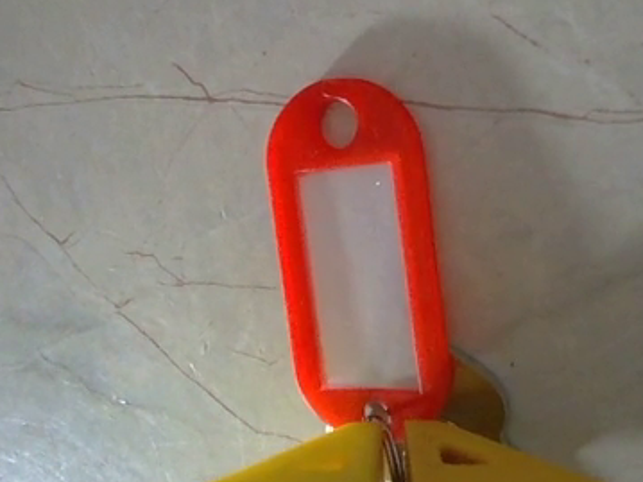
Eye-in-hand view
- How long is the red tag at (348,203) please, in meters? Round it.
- 0.04 m end to end.
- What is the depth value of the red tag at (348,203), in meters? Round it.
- It's roughly 0.09 m from the lens.
